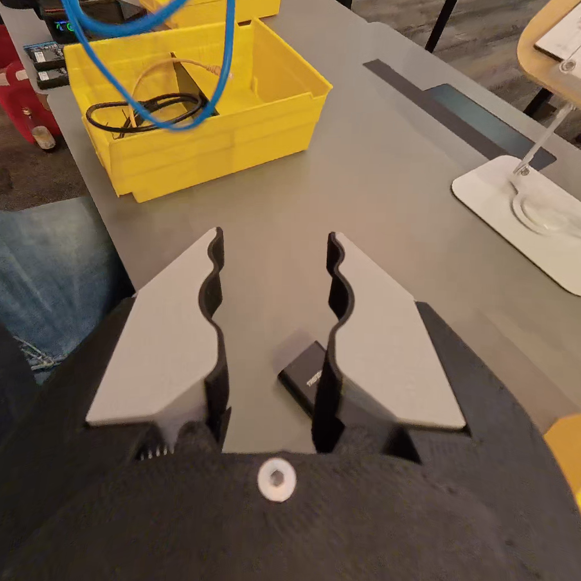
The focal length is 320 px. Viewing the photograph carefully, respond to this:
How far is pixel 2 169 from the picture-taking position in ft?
3.97

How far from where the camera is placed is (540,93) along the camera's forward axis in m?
1.63

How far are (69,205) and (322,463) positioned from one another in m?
0.49

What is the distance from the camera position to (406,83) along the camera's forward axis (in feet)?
1.98

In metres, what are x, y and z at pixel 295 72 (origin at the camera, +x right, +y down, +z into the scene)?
(0.006, -0.316, 0.425)

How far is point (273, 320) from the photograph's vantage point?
34.8 centimetres

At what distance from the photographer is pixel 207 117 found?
0.33 metres

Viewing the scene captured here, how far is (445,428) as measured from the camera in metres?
0.07

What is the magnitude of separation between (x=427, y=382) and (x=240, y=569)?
4.9cm

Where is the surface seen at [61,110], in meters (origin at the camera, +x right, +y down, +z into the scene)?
(-0.361, -0.284, 0.450)

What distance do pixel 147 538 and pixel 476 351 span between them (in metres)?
0.39

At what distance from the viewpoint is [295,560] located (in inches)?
1.78

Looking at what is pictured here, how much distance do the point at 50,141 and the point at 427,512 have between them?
173.3 centimetres

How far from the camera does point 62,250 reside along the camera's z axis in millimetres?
367

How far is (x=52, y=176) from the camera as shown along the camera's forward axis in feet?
4.02

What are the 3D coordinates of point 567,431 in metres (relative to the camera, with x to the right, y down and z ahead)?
(0.242, 0.121, 0.304)

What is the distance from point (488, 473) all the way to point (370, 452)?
0.065 ft
